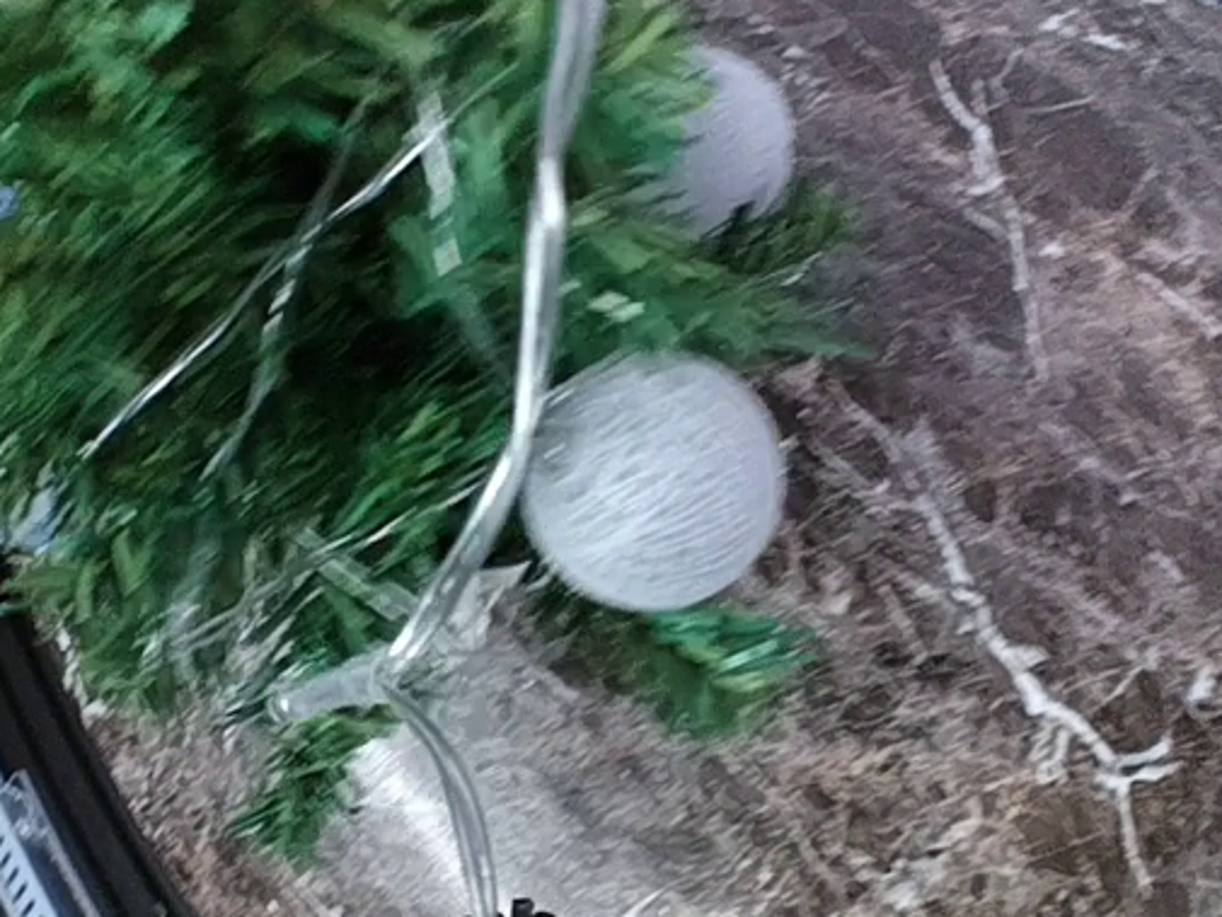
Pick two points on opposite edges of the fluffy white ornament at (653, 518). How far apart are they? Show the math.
Physical span ≈ 4.7 cm
Opposite edges: (653, 356), (653, 610)
Span in pixels = 610 - 356 = 254 px
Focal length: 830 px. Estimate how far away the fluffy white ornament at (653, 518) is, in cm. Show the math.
Depth = focal length · physical span / span in pixels = 830 · 4.7 / 254 = 15.4 cm
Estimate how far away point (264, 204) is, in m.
0.11
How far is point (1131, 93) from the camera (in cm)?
27.5
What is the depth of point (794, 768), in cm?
27.5
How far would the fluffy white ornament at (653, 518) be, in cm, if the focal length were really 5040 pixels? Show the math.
Depth = focal length · physical span / span in pixels = 5040 · 4.7 / 254 = 93.3 cm
